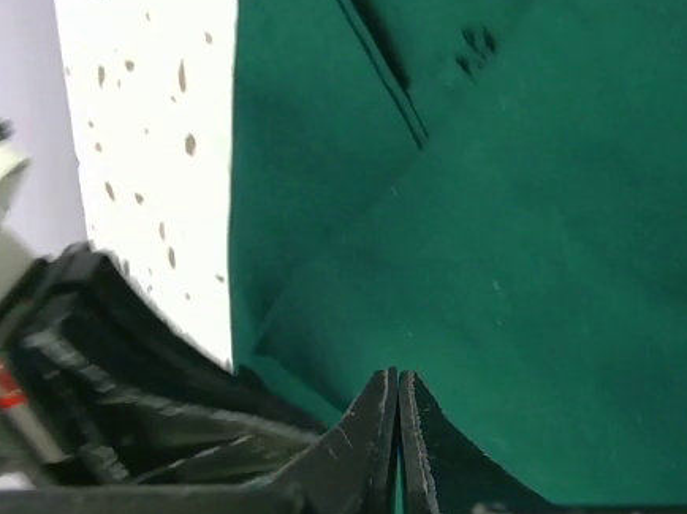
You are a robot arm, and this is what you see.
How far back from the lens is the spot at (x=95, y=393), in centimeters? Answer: 22.1
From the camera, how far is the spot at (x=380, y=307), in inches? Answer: 10.2
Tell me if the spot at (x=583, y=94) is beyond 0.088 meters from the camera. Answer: Yep
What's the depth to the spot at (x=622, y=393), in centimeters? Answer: 19.7
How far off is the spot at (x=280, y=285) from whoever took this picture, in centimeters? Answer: 31.2
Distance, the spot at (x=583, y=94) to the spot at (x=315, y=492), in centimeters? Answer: 17.6
